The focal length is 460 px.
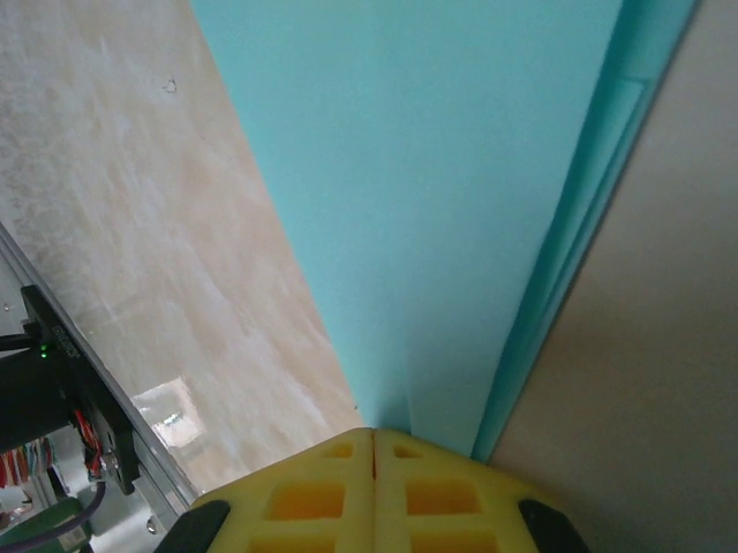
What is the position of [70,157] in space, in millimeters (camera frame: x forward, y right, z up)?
(199, -132, 55)

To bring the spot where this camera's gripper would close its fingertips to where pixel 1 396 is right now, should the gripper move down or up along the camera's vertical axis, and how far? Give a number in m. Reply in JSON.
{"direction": "down", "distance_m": 0.039}

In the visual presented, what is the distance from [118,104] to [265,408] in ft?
0.35

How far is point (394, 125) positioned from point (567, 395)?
1.88 inches

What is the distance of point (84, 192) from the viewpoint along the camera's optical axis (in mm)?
198

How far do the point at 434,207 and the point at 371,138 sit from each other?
1.6cm

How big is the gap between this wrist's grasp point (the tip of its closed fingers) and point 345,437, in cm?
1.2

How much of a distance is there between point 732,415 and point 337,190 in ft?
0.22

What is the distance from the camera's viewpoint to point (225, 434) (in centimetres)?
16.1

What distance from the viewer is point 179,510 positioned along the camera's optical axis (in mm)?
245

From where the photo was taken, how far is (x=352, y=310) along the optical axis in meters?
0.09

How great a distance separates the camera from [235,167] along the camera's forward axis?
10.7cm

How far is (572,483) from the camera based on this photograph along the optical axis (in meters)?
0.07

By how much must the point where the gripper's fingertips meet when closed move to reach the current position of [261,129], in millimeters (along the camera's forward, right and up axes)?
(2, -23, 67)

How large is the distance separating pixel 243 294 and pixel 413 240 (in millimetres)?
63

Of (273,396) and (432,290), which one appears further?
(273,396)

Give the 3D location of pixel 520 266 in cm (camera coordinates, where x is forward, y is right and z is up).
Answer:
(6.3, 2.1, 0.2)

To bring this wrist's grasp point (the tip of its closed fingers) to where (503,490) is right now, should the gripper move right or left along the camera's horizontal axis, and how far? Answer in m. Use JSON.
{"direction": "right", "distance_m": 0.019}

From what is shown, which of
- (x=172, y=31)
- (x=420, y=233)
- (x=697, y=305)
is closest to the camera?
(x=697, y=305)

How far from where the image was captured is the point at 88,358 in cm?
30.5

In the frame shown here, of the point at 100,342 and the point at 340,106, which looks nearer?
the point at 340,106

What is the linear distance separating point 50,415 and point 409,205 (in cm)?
34.0

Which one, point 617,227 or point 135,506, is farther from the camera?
point 135,506

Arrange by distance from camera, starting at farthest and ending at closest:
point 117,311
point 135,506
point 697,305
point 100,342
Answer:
point 135,506 > point 100,342 > point 117,311 > point 697,305

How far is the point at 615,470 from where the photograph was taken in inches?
2.42

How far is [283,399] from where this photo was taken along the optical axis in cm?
12.3

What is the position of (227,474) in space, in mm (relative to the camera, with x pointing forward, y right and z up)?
(171, -54, -73)
